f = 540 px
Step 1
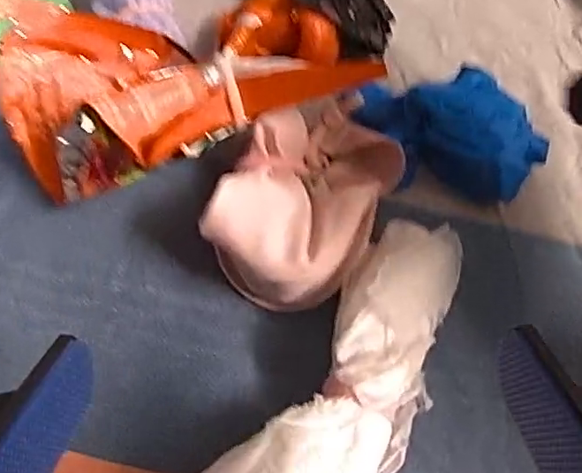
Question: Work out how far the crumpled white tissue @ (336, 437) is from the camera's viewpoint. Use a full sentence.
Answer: From the look of it, the crumpled white tissue @ (336, 437) is 0.151 metres from the camera.

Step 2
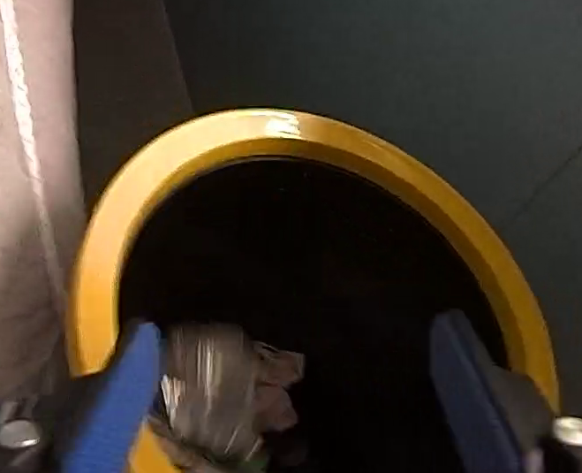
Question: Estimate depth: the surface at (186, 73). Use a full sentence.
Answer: The range from the camera to the surface at (186, 73) is 1.137 metres.

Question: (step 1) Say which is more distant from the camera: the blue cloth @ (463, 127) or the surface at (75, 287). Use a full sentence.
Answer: Looking at the blue cloth @ (463, 127) and the surface at (75, 287), the one further back is the blue cloth @ (463, 127).

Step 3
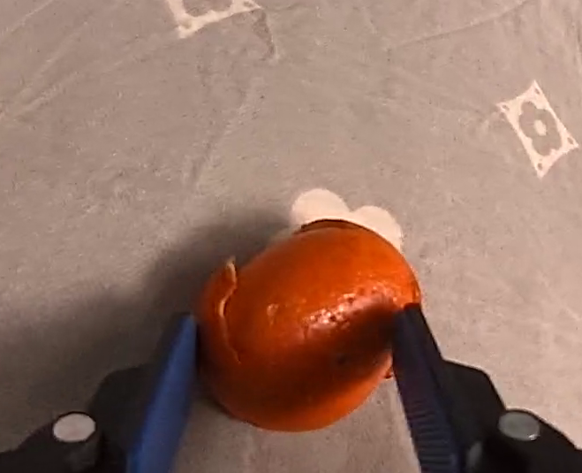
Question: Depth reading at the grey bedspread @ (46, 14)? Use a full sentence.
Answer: In camera coordinates, the grey bedspread @ (46, 14) has a depth of 0.165 metres.

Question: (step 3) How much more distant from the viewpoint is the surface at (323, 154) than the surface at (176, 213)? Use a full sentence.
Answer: The distance from the camera to the surface at (323, 154) exceeds that to the surface at (176, 213) by 0.023 metres.

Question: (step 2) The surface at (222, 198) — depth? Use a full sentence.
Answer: From where the picture was taken, the surface at (222, 198) is about 0.322 metres away.

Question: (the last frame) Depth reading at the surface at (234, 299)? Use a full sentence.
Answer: The scene depth at the surface at (234, 299) is 0.116 metres.

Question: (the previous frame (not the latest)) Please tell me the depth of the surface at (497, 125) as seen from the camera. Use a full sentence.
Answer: From the look of it, the surface at (497, 125) is 0.455 metres from the camera.

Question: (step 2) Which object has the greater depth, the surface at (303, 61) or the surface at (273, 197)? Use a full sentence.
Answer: Of the surface at (303, 61) and the surface at (273, 197), the camera is farther from the surface at (303, 61).

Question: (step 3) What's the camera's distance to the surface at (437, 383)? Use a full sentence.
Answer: The estimated depth of the surface at (437, 383) from the camera is 0.090 metres.

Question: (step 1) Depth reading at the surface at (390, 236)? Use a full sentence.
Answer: The camera's distance to the surface at (390, 236) comes out to 0.206 metres.

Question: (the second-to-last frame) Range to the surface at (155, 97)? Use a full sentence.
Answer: Along the camera's viewing axis, the surface at (155, 97) is 1.084 metres out.

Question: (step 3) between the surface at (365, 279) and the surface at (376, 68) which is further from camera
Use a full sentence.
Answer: Depth comparison of the surface at (365, 279) and the surface at (376, 68): the farther is the surface at (376, 68).

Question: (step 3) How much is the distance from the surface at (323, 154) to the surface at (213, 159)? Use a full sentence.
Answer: distance from the surface at (323, 154) to the surface at (213, 159) is roughly 0.037 metres

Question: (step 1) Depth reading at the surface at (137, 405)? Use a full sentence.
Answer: The scene depth at the surface at (137, 405) is 0.171 metres.

